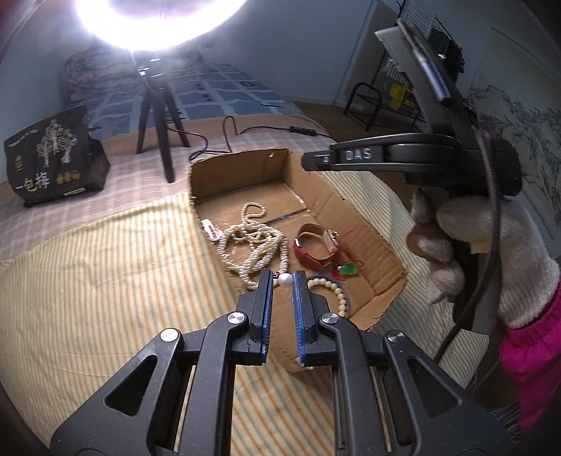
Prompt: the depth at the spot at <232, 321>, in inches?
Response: 2.8 inches

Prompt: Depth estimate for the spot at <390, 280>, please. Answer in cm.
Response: 23.7 centimeters

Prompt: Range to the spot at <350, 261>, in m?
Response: 0.269 meters

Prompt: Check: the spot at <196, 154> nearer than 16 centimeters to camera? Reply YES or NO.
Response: NO

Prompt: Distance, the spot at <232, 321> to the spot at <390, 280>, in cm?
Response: 22.8 centimeters

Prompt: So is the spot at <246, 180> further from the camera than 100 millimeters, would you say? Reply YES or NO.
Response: YES

